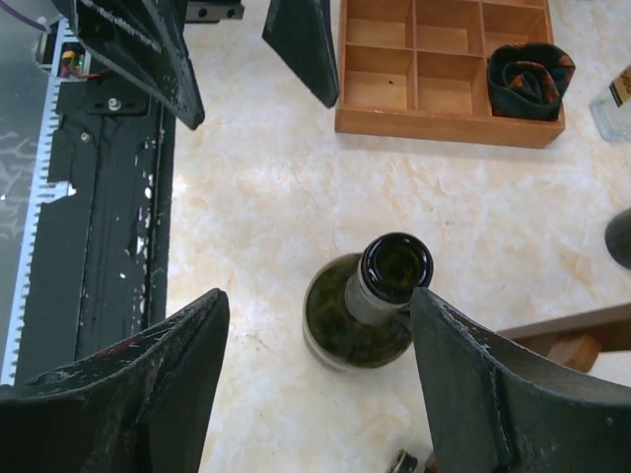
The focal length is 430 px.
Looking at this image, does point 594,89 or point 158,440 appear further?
point 594,89

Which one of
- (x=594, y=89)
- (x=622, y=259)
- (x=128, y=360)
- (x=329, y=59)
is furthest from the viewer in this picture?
(x=594, y=89)

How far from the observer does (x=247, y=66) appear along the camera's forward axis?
1.761 feet

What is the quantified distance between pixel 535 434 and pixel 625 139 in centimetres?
60.3

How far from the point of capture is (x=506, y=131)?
0.48 m

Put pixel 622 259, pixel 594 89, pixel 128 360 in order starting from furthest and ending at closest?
pixel 594 89 > pixel 622 259 > pixel 128 360

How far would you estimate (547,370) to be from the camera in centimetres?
7.9

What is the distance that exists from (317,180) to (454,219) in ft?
0.53

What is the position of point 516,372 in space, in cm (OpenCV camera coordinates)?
(3.7, 2.5, 7.8)

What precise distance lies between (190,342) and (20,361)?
0.41 meters

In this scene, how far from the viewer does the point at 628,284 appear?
1.524ft

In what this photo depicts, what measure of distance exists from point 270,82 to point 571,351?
17.02 inches

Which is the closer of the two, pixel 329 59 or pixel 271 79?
pixel 329 59

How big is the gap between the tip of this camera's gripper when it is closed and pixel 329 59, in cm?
16.0

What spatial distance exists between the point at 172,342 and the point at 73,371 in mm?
20

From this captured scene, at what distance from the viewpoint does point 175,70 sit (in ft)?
0.63

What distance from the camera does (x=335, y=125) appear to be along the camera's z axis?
49.8 cm

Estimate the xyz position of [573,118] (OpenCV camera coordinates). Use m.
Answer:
(0.329, -0.150, 0.529)

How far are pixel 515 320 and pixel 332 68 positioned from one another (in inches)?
13.45

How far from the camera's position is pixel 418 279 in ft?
0.56

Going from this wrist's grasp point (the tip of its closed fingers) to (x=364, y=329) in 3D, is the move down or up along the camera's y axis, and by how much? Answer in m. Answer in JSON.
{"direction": "down", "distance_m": 0.033}

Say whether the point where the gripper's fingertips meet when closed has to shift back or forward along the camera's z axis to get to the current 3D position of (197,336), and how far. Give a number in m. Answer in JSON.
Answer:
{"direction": "back", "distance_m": 0.036}

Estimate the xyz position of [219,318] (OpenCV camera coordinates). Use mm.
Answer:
(-30, 26, 135)

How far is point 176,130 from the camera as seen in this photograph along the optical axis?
1.663ft

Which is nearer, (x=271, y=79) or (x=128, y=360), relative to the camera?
(x=128, y=360)

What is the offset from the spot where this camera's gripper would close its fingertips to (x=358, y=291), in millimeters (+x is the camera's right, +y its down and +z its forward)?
(18, 3, 46)

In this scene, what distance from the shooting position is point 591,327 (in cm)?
28.3
